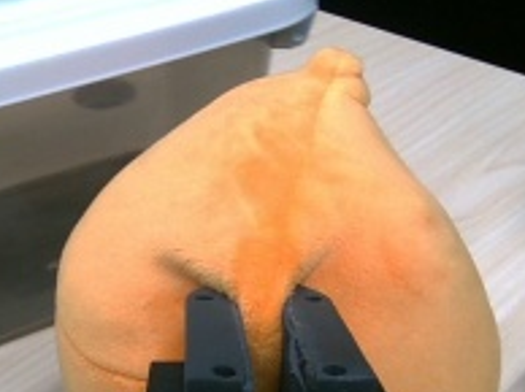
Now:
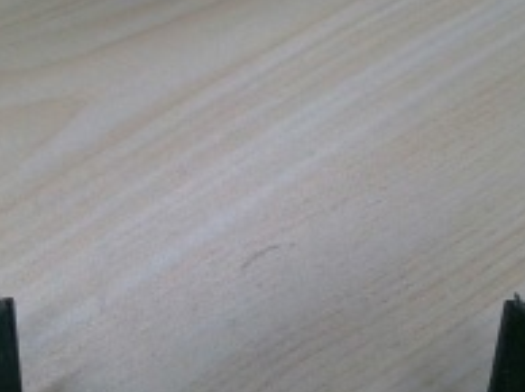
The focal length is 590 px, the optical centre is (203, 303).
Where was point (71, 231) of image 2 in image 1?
out of view
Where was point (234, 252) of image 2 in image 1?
out of view
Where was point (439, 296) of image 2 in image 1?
out of view
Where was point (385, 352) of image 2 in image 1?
out of view
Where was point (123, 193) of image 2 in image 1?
out of view
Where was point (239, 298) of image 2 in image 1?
out of view
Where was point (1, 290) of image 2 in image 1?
out of view
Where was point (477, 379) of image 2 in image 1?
out of view
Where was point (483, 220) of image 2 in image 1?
out of view
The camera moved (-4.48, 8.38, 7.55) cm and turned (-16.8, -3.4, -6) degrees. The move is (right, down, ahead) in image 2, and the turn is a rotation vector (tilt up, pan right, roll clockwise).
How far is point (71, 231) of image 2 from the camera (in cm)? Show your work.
Same point in image 1: out of view, so can't triangulate
Depth: about 12.3 cm
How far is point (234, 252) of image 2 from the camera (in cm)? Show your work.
Same point in image 1: out of view, so can't triangulate
Depth: about 12.0 cm
